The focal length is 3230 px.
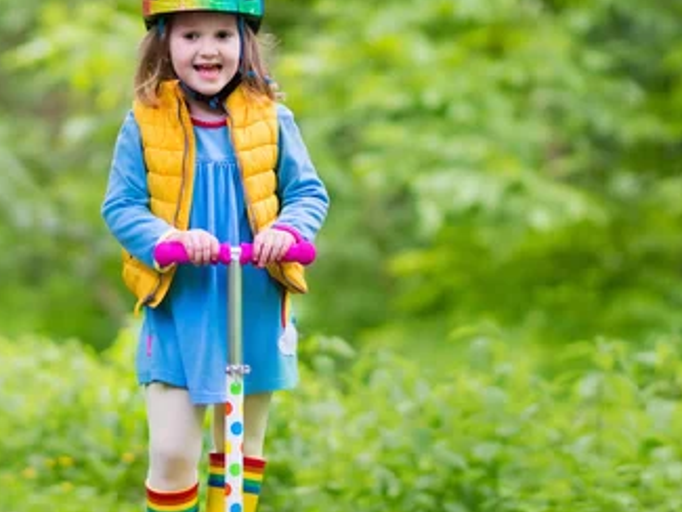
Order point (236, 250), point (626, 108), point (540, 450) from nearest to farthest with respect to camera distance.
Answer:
point (236, 250) → point (540, 450) → point (626, 108)

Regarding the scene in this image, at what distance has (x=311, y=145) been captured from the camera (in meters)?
24.7

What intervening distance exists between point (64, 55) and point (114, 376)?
820cm

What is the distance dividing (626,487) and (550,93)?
9.60 meters

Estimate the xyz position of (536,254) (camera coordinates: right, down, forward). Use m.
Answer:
(1.42, -0.01, 23.52)

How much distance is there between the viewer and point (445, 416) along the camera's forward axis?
13.6m

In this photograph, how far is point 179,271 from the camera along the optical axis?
910cm

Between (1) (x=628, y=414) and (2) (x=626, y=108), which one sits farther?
(2) (x=626, y=108)

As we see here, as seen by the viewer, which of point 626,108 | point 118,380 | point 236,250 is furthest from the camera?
point 626,108

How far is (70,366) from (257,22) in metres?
8.24

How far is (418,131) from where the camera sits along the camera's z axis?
69.3 feet

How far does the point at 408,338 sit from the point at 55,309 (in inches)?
399

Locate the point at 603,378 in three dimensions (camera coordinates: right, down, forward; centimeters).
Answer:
(108, 51, 1329)

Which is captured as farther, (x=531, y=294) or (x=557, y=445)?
(x=531, y=294)

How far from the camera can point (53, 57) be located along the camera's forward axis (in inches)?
928

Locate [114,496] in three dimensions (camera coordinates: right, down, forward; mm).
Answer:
(-1037, 1100, 14760)

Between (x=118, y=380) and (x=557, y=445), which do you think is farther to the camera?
(x=118, y=380)

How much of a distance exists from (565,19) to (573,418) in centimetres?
875

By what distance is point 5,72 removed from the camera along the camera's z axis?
37.2 metres

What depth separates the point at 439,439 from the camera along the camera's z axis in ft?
44.1

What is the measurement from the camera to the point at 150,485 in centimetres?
935

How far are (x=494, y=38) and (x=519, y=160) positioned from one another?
5.60 ft

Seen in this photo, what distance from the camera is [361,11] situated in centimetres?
2224
